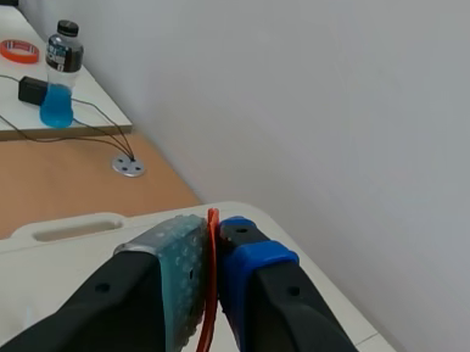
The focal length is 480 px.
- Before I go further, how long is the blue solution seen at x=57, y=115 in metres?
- 0.090 m
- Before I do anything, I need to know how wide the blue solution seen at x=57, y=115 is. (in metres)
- 0.063 m
